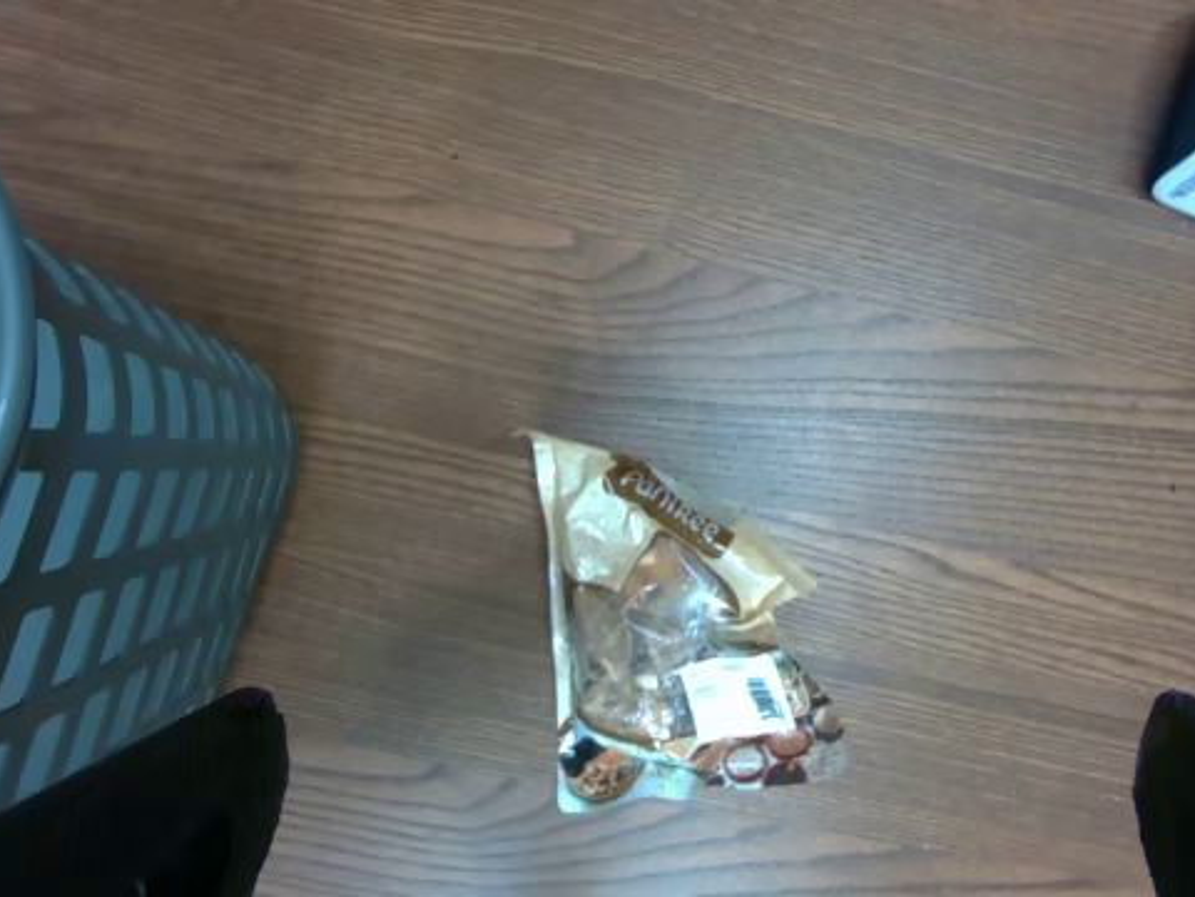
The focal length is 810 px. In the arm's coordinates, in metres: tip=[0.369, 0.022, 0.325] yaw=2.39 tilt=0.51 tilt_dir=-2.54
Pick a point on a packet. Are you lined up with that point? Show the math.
Packet: at (693, 711)
Spot straight below the gripper: (622, 540)
Error right in the image ≈ 0.038 m
Error up in the image ≈ -0.090 m
Image right, in the arm's axes = (cos(yaw), sin(yaw)) = (cos(2.39), sin(2.39)) = (-0.731, 0.683)
Image up, in the arm's axes = (-sin(yaw), cos(yaw)) = (-0.683, -0.731)
Move = error right × image right + error up × image up = 0.038 × (-0.731, 0.683) + (-0.090) × (-0.683, -0.731) = (0.034, 0.092) m
Target = tip + move = (0.369, 0.022) + (0.034, 0.092) = (0.403, 0.114) m
Distance to move = √(0.034² + 0.092²) = 0.098 m
Lined up (within 0.02 m)? 0.098 ≥ 0.02, so no
